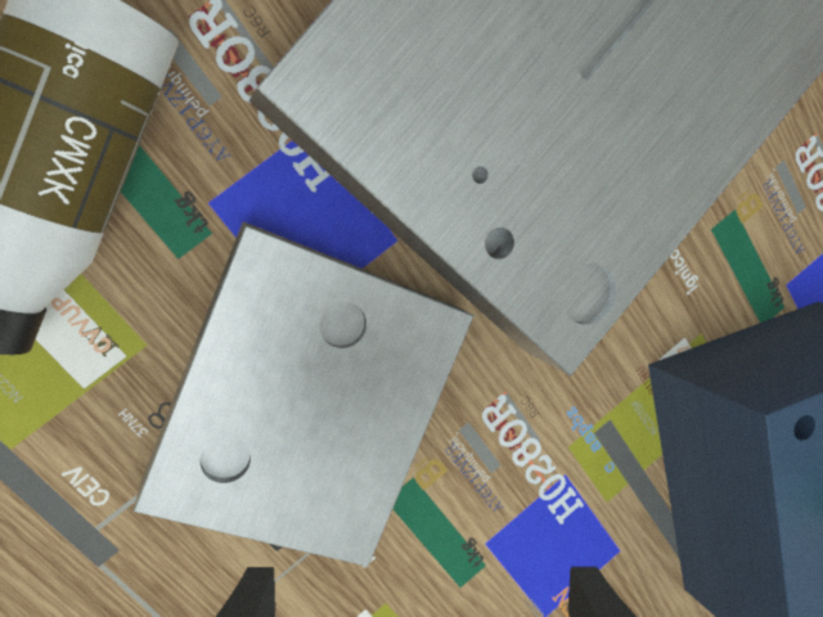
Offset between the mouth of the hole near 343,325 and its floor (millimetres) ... 4
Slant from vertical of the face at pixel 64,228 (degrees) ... 50
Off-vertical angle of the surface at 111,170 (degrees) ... 30
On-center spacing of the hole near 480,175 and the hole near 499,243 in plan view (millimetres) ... 24
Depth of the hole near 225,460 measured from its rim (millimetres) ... 4
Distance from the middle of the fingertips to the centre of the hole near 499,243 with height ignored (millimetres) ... 85
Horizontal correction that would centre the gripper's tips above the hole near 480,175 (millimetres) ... 101
